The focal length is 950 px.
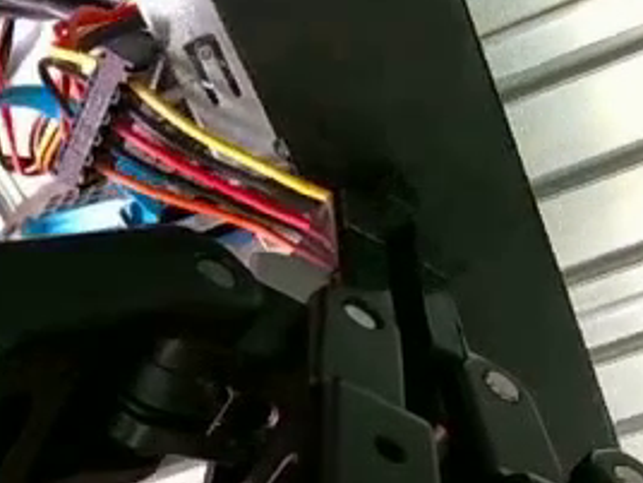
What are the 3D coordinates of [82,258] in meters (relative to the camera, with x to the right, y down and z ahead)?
(-0.026, 0.002, 0.103)

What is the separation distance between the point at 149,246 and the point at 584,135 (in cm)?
26.3

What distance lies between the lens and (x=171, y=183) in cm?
16.6

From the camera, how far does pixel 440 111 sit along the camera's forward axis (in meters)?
0.158

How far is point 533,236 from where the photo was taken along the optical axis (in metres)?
0.168

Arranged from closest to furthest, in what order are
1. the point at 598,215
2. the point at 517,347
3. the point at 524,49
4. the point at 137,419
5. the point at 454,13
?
1. the point at 137,419
2. the point at 454,13
3. the point at 517,347
4. the point at 524,49
5. the point at 598,215

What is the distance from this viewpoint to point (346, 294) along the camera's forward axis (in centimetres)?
12.3

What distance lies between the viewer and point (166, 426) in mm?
112

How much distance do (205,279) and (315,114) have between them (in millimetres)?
54

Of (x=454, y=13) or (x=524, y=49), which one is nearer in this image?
(x=454, y=13)

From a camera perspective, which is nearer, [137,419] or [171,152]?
[137,419]

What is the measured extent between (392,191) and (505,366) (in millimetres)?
43

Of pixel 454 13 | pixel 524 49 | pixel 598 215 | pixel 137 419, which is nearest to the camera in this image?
pixel 137 419

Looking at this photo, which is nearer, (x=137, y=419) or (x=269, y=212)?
(x=137, y=419)

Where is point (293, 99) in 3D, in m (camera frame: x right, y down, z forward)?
(-0.005, -0.023, 0.158)

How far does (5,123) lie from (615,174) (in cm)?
21.3

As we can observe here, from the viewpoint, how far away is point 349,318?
4.64 inches

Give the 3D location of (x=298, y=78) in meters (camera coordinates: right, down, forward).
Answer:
(-0.004, -0.026, 0.156)

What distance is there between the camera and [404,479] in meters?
0.088

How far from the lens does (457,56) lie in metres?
0.154

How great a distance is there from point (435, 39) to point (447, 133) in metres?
0.016

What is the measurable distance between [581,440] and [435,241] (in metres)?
0.053

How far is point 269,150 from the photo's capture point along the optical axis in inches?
6.50
